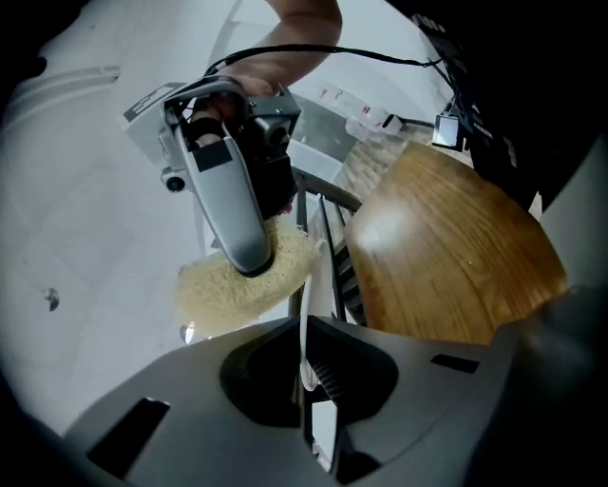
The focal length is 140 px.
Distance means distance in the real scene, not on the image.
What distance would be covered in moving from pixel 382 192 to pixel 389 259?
1.097ft

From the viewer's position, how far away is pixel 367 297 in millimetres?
548

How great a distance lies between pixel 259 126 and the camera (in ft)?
0.370

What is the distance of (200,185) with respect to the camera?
2.96 inches

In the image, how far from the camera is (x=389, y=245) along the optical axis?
1.700ft

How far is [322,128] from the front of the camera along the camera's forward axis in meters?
2.662

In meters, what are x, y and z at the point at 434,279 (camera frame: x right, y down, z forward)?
(0.385, 0.101, 0.328)

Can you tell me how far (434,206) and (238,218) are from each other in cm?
56.0

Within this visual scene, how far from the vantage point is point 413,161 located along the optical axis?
462mm

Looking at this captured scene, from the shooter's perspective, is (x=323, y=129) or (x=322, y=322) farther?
(x=323, y=129)

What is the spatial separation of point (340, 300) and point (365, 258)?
221mm

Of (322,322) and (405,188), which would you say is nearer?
(322,322)

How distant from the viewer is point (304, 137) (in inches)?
110.90

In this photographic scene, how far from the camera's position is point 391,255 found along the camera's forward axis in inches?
19.56

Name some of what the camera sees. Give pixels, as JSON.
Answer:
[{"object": "white plate", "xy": [306, 300]}, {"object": "sponge", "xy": [245, 283]}]

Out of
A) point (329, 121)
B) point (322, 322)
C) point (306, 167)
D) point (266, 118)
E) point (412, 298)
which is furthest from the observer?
point (306, 167)

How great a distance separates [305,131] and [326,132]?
466 mm

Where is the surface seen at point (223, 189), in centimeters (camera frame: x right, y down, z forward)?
(-4.9, -3.4, 8.0)
